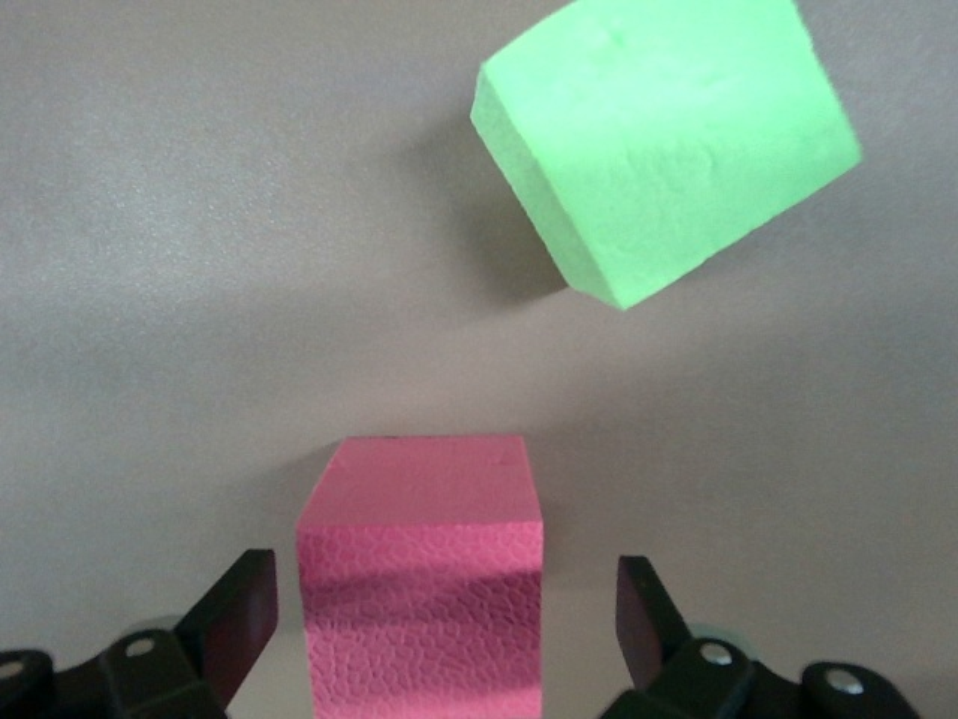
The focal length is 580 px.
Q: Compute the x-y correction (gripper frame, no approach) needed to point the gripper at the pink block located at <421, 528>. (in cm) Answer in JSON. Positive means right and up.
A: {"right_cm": -0.4, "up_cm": 2.6}
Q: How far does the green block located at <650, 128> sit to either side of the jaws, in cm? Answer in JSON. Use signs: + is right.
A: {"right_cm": 4.4}
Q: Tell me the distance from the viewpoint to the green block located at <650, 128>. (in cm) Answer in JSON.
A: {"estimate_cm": 11.7}
